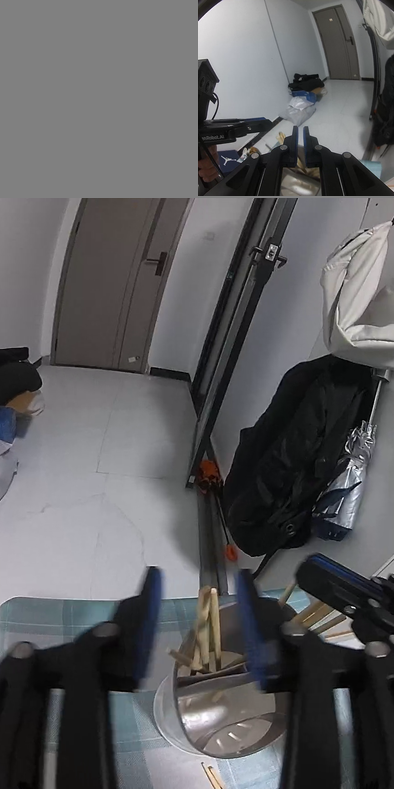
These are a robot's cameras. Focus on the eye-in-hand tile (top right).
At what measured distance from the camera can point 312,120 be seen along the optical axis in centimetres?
113.2

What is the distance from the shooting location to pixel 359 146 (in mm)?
592

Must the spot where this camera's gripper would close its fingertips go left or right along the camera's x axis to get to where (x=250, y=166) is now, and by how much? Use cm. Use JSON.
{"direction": "left", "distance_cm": 4.3}

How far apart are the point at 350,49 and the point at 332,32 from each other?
0.607m

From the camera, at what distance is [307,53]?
173.8cm

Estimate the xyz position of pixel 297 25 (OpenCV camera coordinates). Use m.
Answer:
(0.007, -1.469, 1.456)

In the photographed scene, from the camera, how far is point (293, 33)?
4.603 feet

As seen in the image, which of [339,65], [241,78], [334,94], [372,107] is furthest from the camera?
[339,65]

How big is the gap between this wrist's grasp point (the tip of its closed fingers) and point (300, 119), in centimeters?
98.1

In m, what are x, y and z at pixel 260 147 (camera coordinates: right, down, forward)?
(-0.419, 0.566, 0.907)

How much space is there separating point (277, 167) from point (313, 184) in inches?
4.66

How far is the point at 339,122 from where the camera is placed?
37.28 inches

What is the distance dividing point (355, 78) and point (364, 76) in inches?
10.22

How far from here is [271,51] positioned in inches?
44.10

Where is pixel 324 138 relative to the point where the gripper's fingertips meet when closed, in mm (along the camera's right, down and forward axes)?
(269, 351, 702)

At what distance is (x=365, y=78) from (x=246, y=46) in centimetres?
245.8

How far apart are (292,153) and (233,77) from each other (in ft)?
3.355

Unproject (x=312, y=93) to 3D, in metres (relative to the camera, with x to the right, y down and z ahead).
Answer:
(0.238, -0.067, 1.360)

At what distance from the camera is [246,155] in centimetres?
66.3

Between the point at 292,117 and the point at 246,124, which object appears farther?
the point at 292,117

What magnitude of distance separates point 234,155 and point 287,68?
1.366 m

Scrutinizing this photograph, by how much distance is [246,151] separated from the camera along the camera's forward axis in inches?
29.81

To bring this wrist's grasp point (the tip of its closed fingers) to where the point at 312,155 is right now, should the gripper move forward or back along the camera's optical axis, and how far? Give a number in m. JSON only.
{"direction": "back", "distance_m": 0.057}

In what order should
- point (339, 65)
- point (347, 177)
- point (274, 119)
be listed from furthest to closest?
1. point (339, 65)
2. point (274, 119)
3. point (347, 177)

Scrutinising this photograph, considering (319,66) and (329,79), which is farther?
(329,79)

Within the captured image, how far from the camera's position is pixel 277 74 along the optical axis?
124.5cm

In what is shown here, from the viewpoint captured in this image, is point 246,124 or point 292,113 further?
point 292,113
